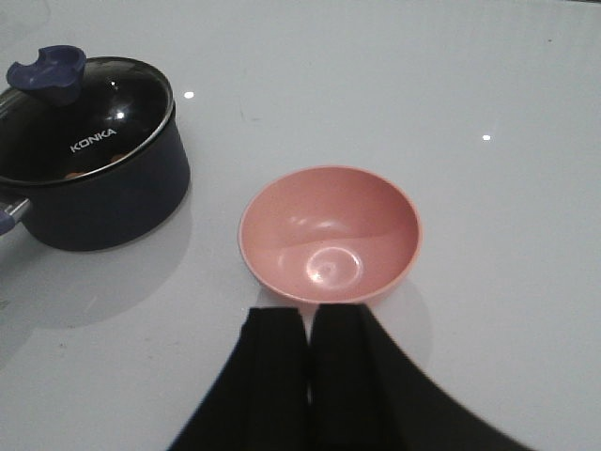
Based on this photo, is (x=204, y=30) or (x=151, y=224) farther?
(x=204, y=30)

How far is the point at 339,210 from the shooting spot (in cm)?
40.9

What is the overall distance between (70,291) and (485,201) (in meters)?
0.383

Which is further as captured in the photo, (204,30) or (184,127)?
(204,30)

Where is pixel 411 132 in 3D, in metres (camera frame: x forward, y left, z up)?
(0.514, -0.120, 0.092)

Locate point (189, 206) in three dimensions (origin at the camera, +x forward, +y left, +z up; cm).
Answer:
(46.4, 11.6, 0.9)

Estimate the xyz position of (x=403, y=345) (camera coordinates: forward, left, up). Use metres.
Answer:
(0.342, -0.074, -0.096)

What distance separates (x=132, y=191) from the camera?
0.391m

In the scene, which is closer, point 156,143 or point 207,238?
point 156,143

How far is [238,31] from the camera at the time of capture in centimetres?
71.1

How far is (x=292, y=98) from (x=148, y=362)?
359mm

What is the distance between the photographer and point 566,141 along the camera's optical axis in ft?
1.596

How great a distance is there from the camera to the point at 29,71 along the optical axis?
39.2 cm

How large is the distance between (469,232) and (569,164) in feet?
0.474

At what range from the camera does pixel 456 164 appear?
0.473 m

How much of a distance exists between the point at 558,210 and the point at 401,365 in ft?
1.302

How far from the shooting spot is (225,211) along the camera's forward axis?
1.488ft

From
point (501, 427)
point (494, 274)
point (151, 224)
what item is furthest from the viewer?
point (151, 224)

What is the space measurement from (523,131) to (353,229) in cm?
24.0

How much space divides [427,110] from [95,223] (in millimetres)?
378

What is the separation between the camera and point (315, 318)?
0.111m

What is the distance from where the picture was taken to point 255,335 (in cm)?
10.1

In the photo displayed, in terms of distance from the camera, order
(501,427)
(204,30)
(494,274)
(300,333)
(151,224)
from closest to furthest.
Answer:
1. (300,333)
2. (501,427)
3. (494,274)
4. (151,224)
5. (204,30)
